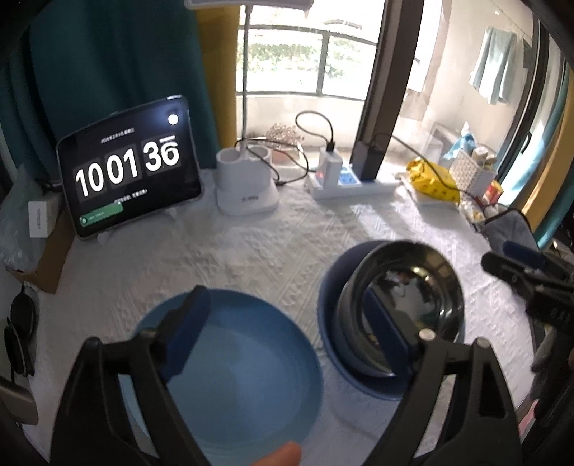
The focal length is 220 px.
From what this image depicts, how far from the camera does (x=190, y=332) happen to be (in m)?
0.084

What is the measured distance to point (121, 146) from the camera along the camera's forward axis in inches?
9.99

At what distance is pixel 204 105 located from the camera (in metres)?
0.291

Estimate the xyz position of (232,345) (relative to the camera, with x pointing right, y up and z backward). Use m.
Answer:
(-0.055, -0.120, -0.205)

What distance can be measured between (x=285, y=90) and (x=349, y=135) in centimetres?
72.2

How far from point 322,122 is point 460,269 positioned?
5.773ft

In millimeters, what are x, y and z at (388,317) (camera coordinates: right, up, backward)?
(46, -38, -85)

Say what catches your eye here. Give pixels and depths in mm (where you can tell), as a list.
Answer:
- tablet clock (128,168): 271 mm
- white holder (244,185): 351 mm
- dark blue plate (328,315)
- light blue plate (244,361): 197 mm
- shiny steel bowl (404,296): 180 mm

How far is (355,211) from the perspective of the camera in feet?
1.209

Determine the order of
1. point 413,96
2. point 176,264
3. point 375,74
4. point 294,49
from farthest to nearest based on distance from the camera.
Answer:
point 413,96 > point 294,49 > point 375,74 > point 176,264

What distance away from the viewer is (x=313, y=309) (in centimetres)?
25.4

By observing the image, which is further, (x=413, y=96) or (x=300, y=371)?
(x=413, y=96)

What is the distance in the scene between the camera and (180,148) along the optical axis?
30.3 cm

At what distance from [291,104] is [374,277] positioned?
1825 millimetres

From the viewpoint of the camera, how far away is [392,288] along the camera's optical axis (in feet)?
0.605

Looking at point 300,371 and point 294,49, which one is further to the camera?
point 294,49

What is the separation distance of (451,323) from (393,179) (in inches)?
13.20

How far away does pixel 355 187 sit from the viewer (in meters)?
0.382
